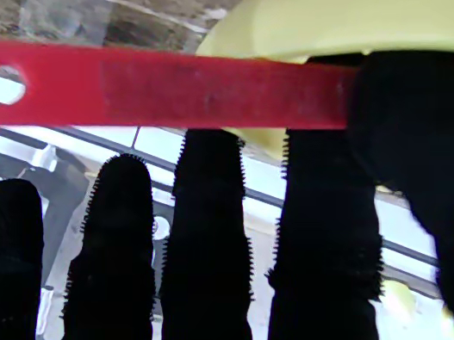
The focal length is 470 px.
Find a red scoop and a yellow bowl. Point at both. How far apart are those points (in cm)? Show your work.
Red scoop: at (78, 85), depth ≈ 7.8 cm
Yellow bowl: at (439, 6), depth ≈ 7.6 cm
Gap in the image plane ≈ 6.0 cm
Depth gap = 7.8 - 7.6 = 0.2 cm
Total distance = sqrt(gap in the image plane^2 + depth gap^2) = sqrt(6.0^2 + 0.2^2) = 6.0 cm
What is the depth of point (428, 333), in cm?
46.7
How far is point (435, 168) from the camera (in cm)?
7.0
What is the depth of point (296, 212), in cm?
10.9
